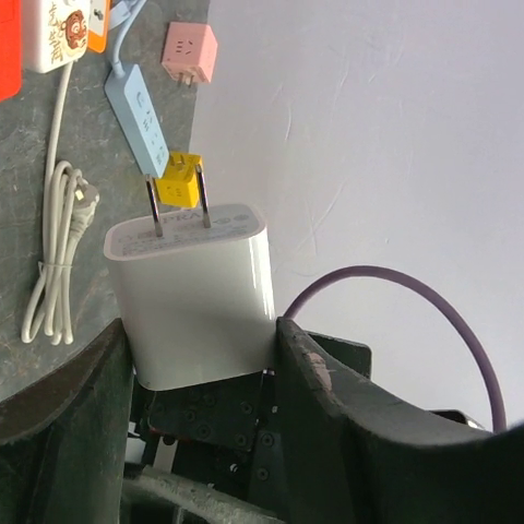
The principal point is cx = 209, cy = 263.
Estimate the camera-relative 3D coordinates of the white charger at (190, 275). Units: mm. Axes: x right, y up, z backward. (-5, -3, -116)
